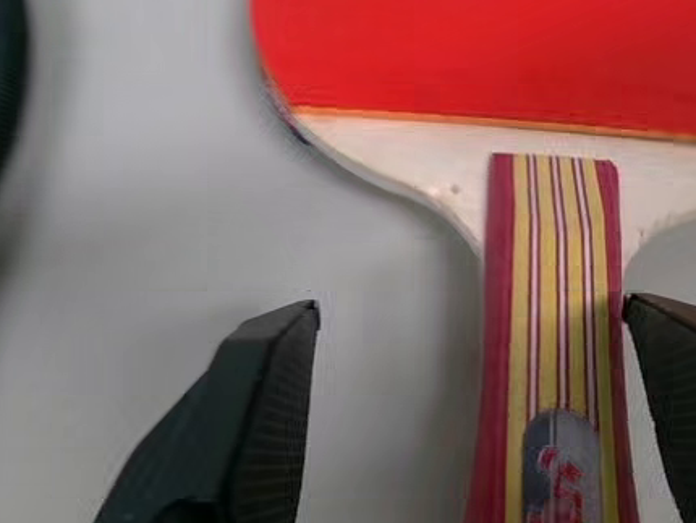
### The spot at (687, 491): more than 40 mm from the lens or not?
yep

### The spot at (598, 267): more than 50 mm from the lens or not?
yep

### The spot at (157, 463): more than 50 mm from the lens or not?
yep

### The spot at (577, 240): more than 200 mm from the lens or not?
nope

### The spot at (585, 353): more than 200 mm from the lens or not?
nope

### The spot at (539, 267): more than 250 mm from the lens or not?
nope

